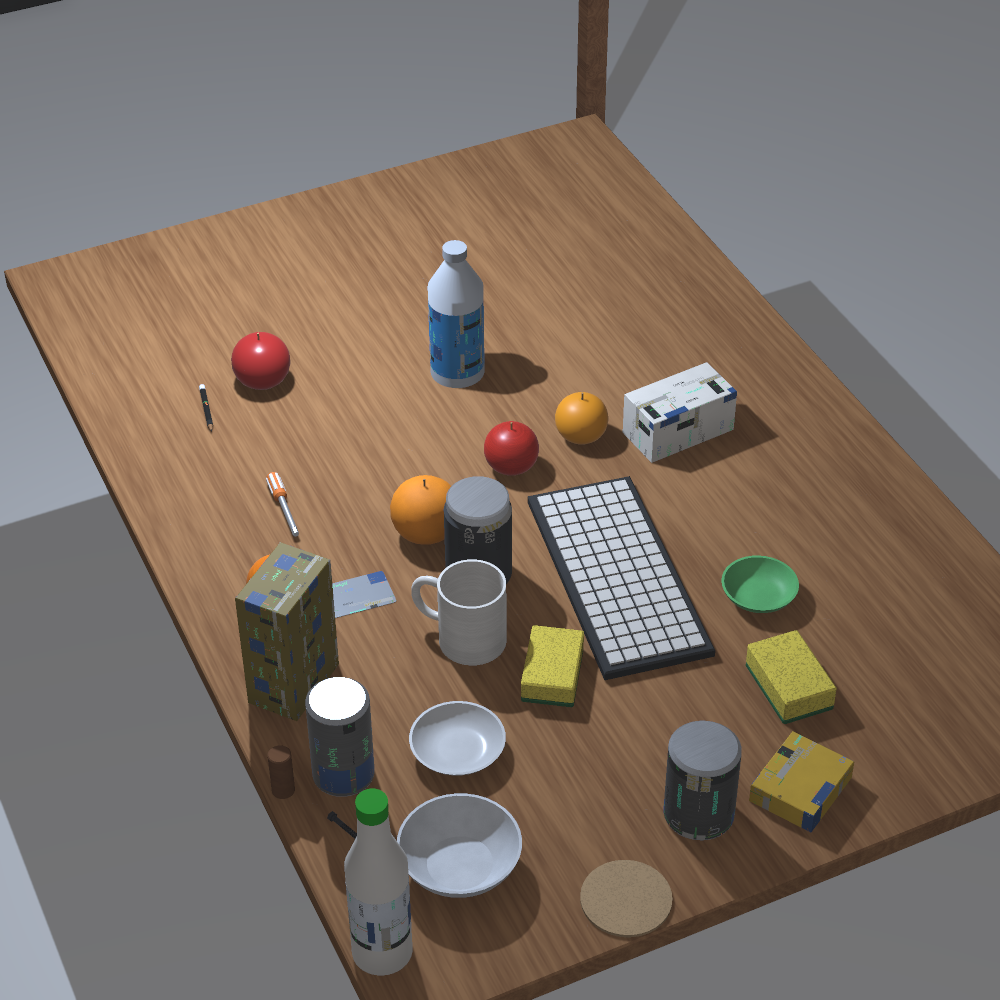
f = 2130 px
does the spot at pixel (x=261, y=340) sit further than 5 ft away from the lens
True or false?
True.
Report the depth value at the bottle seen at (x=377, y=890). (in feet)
Looks like 7 ft.
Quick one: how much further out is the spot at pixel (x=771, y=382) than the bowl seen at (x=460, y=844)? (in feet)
2 ft, approximately.
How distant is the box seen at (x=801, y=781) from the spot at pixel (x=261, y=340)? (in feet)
They're about 3 ft apart.
